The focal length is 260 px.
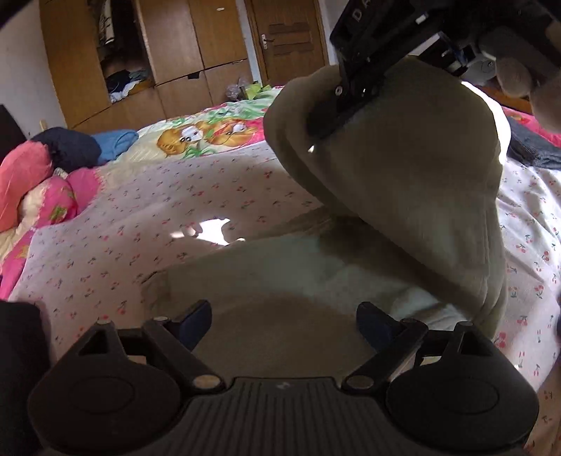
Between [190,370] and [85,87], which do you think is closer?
[190,370]

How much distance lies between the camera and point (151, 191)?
0.414m

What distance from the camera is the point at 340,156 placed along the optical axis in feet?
0.500

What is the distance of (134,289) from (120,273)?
4.3cm

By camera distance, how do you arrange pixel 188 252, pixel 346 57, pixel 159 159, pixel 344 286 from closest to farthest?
pixel 346 57, pixel 344 286, pixel 188 252, pixel 159 159

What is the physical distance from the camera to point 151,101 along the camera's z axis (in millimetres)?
1717

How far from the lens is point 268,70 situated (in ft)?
7.927

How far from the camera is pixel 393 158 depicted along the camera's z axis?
13.8 cm

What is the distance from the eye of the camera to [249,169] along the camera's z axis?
1.244 feet

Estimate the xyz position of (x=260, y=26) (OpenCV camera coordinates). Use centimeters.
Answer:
(-23.4, -231.0, 206.8)

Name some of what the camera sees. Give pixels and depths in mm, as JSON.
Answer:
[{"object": "cherry-print sheet", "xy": [147, 225], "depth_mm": 323}, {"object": "cartoon-print quilt", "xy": [210, 130], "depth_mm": 643}]

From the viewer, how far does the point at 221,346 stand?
0.174 m

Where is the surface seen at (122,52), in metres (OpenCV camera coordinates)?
(-1.367, -1.622, 1.461)

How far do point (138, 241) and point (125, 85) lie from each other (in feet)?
7.322

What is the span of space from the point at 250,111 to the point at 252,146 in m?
0.337

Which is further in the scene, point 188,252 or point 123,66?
point 123,66

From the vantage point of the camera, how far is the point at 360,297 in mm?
186

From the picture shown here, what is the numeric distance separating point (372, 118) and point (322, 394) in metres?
0.138
